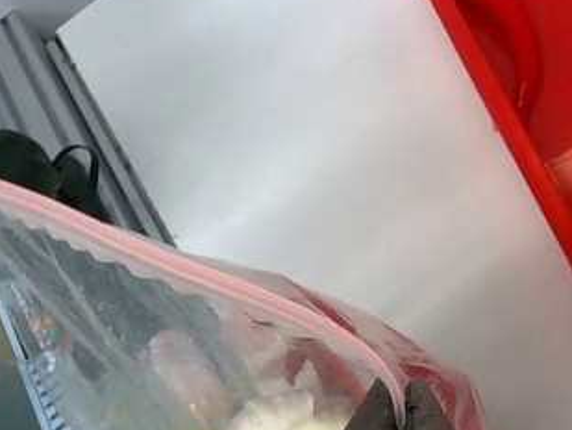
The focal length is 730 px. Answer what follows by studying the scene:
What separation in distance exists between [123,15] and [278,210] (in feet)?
0.921

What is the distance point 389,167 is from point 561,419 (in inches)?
8.53

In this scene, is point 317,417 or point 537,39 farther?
point 537,39

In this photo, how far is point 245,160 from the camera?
0.583 m

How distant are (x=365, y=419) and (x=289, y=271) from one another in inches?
16.19

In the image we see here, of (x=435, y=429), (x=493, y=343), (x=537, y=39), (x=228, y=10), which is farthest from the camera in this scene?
(x=228, y=10)

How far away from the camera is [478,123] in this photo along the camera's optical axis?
510mm

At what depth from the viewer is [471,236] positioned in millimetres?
476

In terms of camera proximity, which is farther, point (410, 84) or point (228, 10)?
point (228, 10)

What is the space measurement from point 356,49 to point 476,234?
192mm

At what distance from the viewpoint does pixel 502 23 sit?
0.514 m

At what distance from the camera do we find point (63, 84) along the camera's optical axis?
27.78 inches

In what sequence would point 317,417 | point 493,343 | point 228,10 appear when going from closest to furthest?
point 317,417 → point 493,343 → point 228,10

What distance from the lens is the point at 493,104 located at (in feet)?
1.416

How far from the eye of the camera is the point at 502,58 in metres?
0.518

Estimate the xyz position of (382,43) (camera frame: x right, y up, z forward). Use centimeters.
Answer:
(7.6, 13.2, 57.6)

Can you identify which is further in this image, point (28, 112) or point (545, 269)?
point (28, 112)

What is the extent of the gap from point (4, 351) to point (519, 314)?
1.334ft

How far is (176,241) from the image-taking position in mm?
578

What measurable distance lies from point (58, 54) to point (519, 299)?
1.639ft

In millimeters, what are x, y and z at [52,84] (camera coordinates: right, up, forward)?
(-202, 112, 695)

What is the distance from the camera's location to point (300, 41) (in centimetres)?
61.1

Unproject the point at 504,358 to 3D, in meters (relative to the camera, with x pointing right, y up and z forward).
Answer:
(0.135, -0.088, 0.430)
